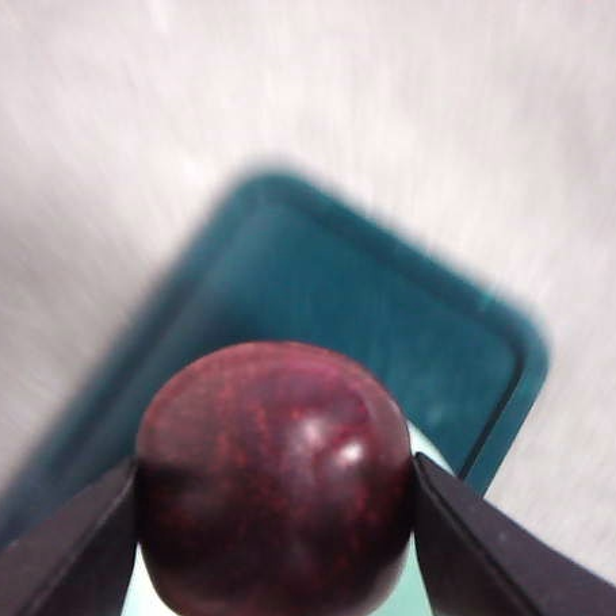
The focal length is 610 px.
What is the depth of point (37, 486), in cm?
25.3
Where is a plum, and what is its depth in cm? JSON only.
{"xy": [276, 489], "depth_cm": 10.0}
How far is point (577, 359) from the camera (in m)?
0.279
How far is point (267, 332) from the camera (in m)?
0.274
